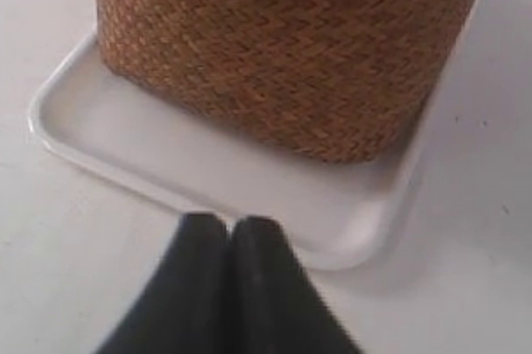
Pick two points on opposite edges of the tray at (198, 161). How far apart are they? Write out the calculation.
Actual span ≈ 19.8 cm
Edges: (30, 126), (414, 184)
Span in the image = √((414 − 30)² + (184 − 126)²) = 388 px
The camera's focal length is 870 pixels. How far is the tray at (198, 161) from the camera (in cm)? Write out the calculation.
Distance = focal length × actual span ÷ span in the image = 870 × 19.8 ÷ 388 = 44.4 cm
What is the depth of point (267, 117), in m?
0.417
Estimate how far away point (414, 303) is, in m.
0.390
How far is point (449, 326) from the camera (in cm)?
38.3
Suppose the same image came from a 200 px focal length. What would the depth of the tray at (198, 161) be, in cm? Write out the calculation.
Distance = focal length × actual span ÷ span in the image = 200 × 19.8 ÷ 388 = 10.2 cm
